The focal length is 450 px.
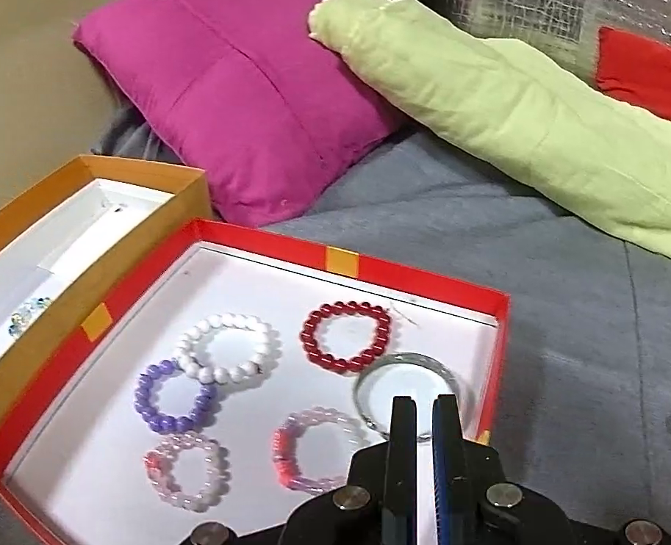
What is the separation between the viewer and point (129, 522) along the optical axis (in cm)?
19.8

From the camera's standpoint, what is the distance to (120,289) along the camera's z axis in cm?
30.9

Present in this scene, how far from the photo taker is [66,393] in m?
0.264

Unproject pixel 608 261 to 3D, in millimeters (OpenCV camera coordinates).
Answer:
(265, -13, 384)

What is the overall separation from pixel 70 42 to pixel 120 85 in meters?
0.155

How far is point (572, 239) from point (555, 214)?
0.155 feet

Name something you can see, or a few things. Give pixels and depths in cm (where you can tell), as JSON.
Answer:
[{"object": "green folded blanket", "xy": [601, 156], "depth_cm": 39.5}, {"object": "magenta pillow", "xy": [248, 82], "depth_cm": 42.9}, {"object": "silver bangle", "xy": [377, 383]}, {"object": "red-rimmed white tray", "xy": [494, 347]}]

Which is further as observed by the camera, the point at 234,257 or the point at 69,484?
the point at 234,257

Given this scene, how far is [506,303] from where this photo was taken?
28.2cm

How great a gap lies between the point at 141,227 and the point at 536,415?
0.308m

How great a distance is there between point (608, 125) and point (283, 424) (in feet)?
1.510

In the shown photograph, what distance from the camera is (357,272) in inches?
13.01

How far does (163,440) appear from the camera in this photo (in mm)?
236

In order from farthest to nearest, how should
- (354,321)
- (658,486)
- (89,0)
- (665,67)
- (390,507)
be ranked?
1. (665,67)
2. (89,0)
3. (354,321)
4. (658,486)
5. (390,507)

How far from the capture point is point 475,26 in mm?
914

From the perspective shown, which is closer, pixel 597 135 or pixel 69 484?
pixel 69 484

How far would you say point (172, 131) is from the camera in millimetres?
422

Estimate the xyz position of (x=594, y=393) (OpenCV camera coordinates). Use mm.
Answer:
(173, 82, 261)
